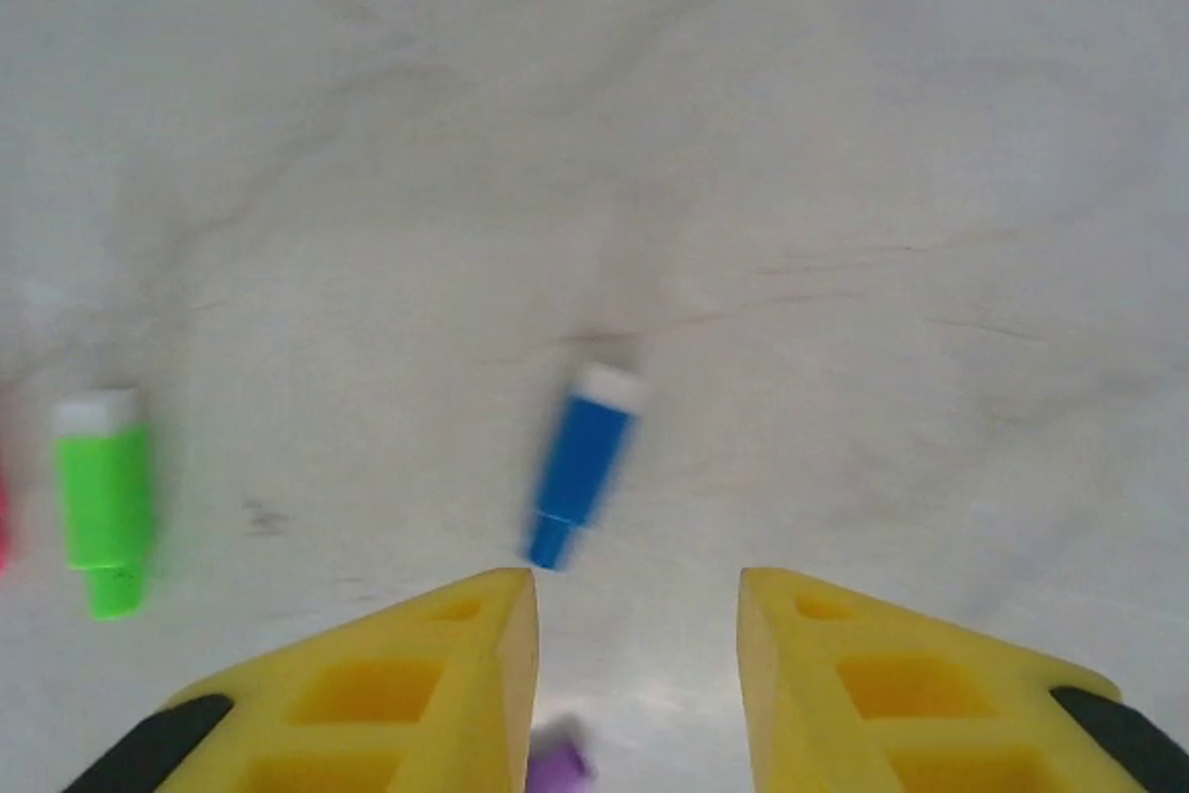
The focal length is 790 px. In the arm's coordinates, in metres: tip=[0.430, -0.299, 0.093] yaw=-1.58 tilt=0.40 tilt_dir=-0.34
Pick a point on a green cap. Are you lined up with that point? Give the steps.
Green cap: pixel (105, 498)
Spot straight below the gripper: (593, 471)
Error right in the picture ≈ -0.089 m
Error up in the picture ≈ -0.002 m
Picture right, in the arm's axes = (cos(yaw), sin(yaw)) = (cos(-1.58), sin(-1.58)) = (-0.009, -1.000)
Picture up, in the arm's axes = (-sin(yaw), cos(yaw)) = (1.000, -0.009)
Move = error right × picture right + error up × picture up = -0.089 × (-0.009, -1.000) + (-0.002) × (1.000, -0.009) = (-0.001, 0.089) m
New position = tip + move = (0.430, -0.299) + (-0.001, 0.089) = (0.429, -0.210) m
Length of the move = √((-0.001)² + 0.089²) = 0.089 m
Lined up (within 0.02 m)? 0.089 ≥ 0.02, so no
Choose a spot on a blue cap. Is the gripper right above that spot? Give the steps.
Blue cap: pixel (580, 461)
Spot straight below the gripper: (593, 471)
Error right in the picture ≈ -0.003 m
Error up in the picture ≈ 0.002 m
Picture right, in the arm's axes = (cos(yaw), sin(yaw)) = (cos(-1.58), sin(-1.58)) = (-0.009, -1.000)
Picture up, in the arm's axes = (-sin(yaw), cos(yaw)) = (1.000, -0.009)
Move = error right × picture right + error up × picture up = -0.003 × (-0.009, -1.000) + 0.002 × (1.000, -0.009) = (0.002, 0.003) m
New position = tip + move = (0.430, -0.299) + (0.002, 0.003) = (0.432, -0.296) m
Length of the move = √(0.002² + 0.003²) = 0.004 m
Lined up (within 0.02 m)? 0.004 < 0.02, so yes
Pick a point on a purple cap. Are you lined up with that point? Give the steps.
Purple cap: pixel (560, 763)
Spot straight below the gripper: (593, 471)
Error right in the picture ≈ -0.007 m
Error up in the picture ≈ -0.064 m
Picture right, in the arm's axes = (cos(yaw), sin(yaw)) = (cos(-1.58), sin(-1.58)) = (-0.009, -1.000)
Picture up, in the arm's axes = (-sin(yaw), cos(yaw)) = (1.000, -0.009)
Move = error right × picture right + error up × picture up = -0.007 × (-0.009, -1.000) + (-0.064) × (1.000, -0.009) = (-0.064, 0.008) m
New position = tip + move = (0.430, -0.299) + (-0.064, 0.008) = (0.366, -0.291) m
Length of the move = √((-0.064)² + 0.008²) = 0.064 m
Lined up (within 0.02 m)? 0.064 ≥ 0.02, so no
